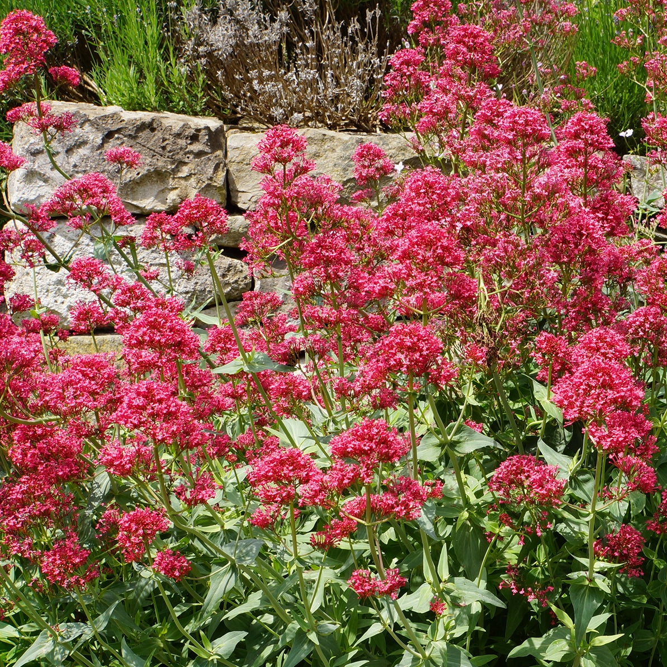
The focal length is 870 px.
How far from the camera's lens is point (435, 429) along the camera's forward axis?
2.85 m

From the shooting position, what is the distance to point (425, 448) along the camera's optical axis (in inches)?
110

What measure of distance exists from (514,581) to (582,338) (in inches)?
35.1

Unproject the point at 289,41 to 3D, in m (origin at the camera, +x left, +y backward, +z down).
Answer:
(0.38, -7.63, -2.53)

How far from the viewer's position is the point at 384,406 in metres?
2.67

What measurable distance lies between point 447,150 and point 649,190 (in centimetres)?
124

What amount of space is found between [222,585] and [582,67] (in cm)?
362

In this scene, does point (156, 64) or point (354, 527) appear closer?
point (354, 527)

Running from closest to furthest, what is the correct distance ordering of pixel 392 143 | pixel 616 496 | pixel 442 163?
pixel 616 496, pixel 442 163, pixel 392 143

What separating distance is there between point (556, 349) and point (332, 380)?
0.98m

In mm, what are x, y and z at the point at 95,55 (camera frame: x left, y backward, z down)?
(1982, -7308, -2315)

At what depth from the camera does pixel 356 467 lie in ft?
7.77

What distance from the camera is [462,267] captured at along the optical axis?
10.3 feet

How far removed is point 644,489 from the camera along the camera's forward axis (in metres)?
2.45

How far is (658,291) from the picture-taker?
2.84 metres

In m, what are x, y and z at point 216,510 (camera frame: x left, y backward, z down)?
(0.38, -2.78, 0.58)

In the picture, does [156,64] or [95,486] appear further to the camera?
[156,64]

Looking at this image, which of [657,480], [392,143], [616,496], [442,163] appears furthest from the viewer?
[392,143]

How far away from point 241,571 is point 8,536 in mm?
717

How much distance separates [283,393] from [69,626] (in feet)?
3.43

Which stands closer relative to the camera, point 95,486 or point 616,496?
point 616,496

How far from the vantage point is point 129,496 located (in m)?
3.10

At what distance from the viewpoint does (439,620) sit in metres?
2.56
